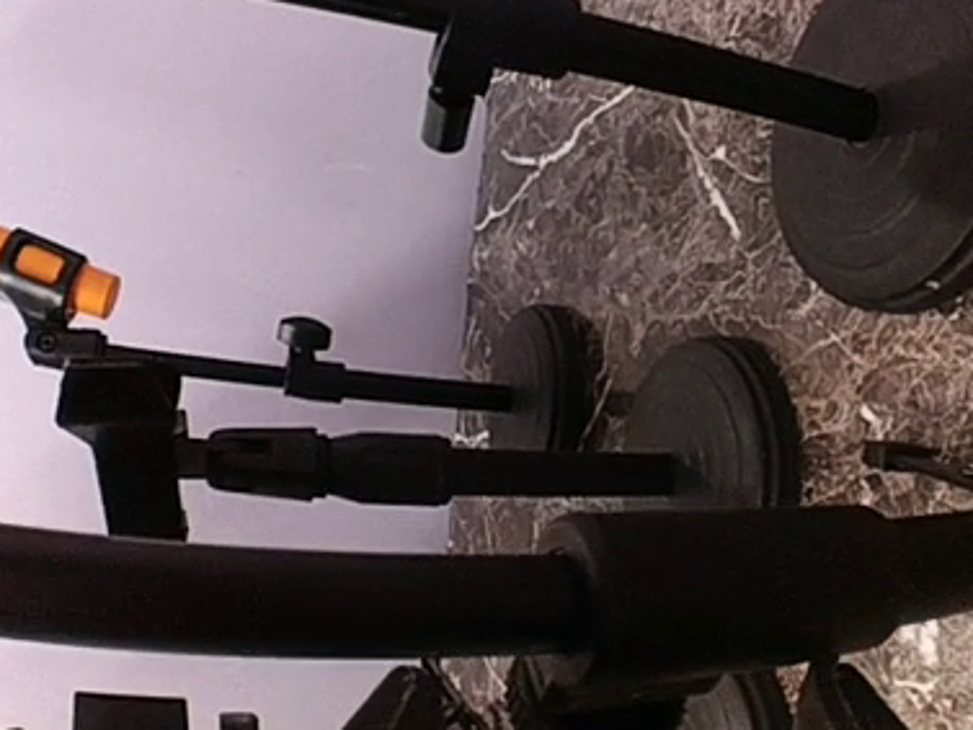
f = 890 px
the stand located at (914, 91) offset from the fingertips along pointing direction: 17.5 cm
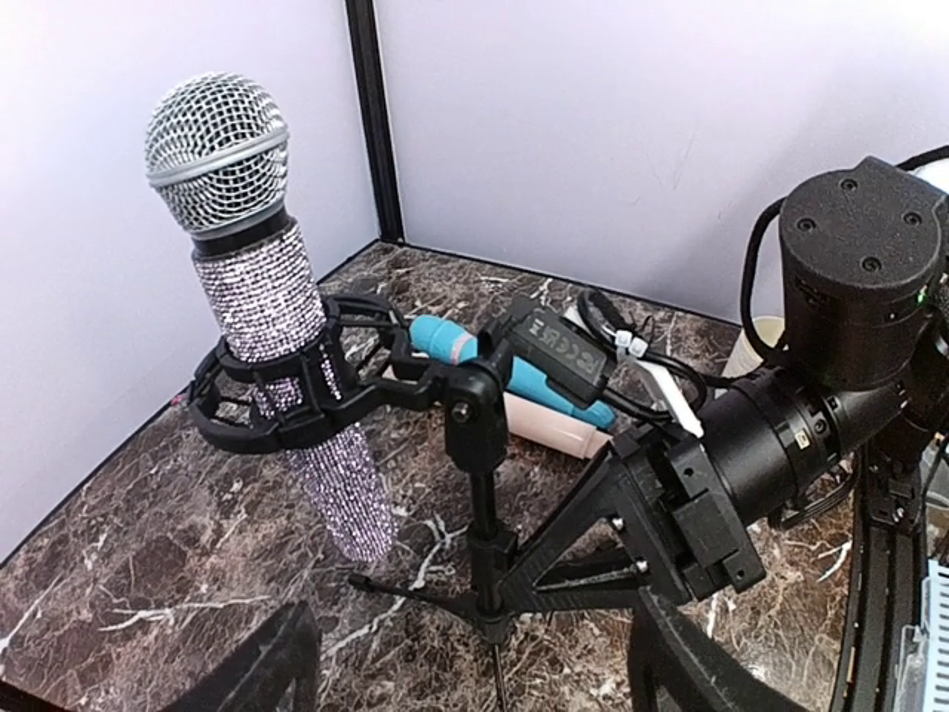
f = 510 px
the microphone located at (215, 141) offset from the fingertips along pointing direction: 9.0 cm
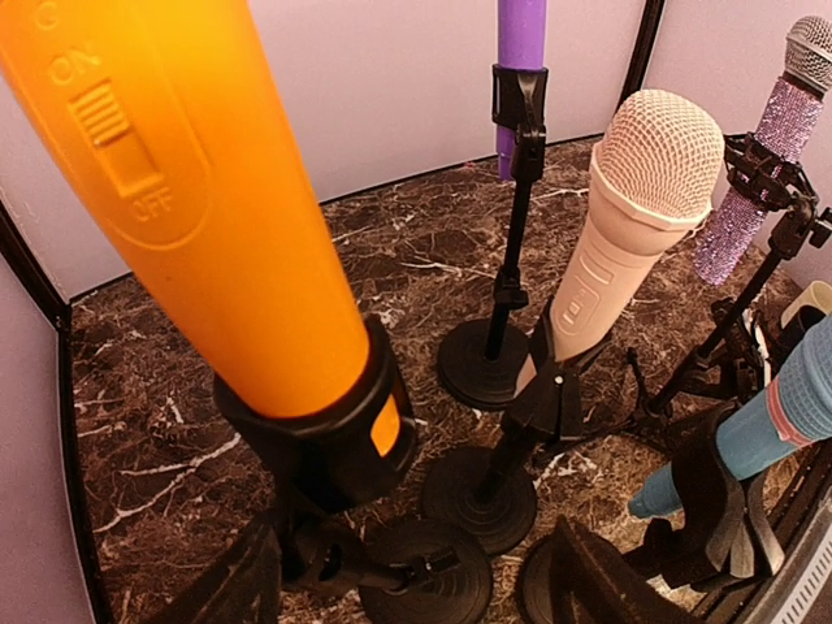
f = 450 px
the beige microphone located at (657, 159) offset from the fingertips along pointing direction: 7.0 cm
